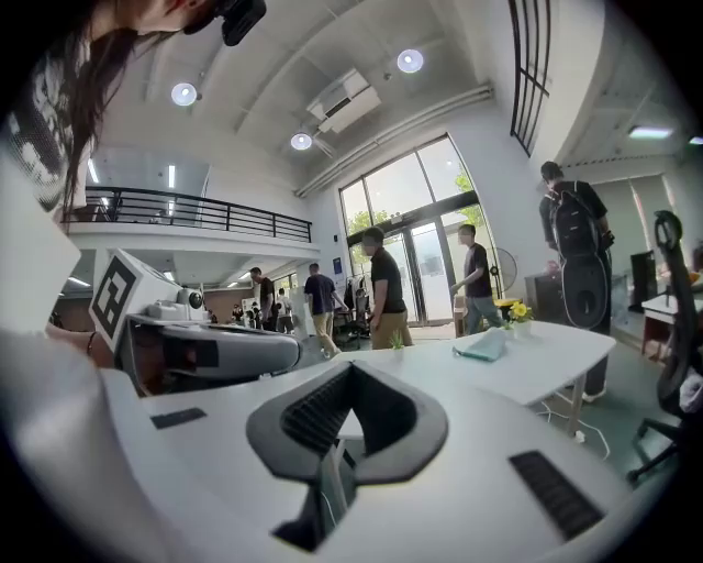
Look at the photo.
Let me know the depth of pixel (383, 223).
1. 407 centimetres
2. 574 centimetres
1.

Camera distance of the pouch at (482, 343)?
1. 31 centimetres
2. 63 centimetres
2.

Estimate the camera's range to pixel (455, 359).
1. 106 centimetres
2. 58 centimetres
2.

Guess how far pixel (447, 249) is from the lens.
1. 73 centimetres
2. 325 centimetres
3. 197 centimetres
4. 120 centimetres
2.

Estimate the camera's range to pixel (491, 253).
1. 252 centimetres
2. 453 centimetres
1.

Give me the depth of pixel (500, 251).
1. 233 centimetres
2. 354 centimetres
1.

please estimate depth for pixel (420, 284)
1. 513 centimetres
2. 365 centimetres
2.

